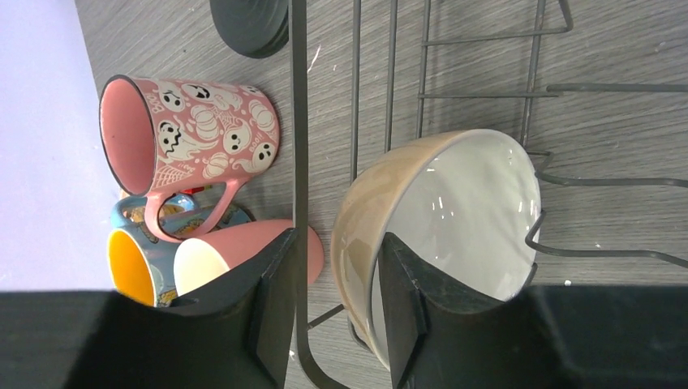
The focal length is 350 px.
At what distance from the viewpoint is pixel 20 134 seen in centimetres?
52.0

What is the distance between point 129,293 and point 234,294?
310 mm

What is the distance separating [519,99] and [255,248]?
0.199 m

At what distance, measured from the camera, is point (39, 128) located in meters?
0.538

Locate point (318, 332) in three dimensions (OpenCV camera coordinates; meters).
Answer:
(-0.025, 0.135, 0.343)

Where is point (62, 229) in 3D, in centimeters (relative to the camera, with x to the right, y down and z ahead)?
(-44.5, 5.5, 54.8)

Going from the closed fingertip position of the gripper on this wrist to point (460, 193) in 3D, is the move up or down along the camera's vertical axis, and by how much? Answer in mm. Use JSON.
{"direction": "up", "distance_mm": 19}

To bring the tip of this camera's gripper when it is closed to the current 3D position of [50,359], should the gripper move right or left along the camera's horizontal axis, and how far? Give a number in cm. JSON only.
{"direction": "left", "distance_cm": 2.3}

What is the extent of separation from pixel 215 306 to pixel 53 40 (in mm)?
723

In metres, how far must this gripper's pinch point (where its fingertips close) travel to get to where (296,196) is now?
0.031

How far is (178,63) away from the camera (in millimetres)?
396

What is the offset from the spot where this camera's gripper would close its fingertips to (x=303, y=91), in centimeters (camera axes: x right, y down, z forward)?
(-1.5, -6.5, 0.9)

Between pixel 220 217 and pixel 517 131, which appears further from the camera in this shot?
pixel 220 217

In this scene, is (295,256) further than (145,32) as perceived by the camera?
No

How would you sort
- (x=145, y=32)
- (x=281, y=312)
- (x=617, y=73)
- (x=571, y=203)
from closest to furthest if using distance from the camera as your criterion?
(x=281, y=312) < (x=617, y=73) < (x=571, y=203) < (x=145, y=32)

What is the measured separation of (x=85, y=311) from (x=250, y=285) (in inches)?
2.09

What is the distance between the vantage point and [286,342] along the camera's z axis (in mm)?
113

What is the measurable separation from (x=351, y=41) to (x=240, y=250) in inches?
6.85

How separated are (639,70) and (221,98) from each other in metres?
0.264

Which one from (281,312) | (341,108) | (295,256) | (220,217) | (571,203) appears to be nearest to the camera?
(281,312)

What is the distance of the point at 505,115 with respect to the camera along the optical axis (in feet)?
0.691

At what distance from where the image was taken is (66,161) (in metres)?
0.561

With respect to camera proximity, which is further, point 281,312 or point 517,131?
point 517,131

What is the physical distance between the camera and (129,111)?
274mm

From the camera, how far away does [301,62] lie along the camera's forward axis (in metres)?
0.154

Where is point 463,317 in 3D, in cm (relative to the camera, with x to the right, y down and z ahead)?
(1.5, 1.5, 4.3)

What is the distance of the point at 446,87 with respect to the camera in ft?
0.749
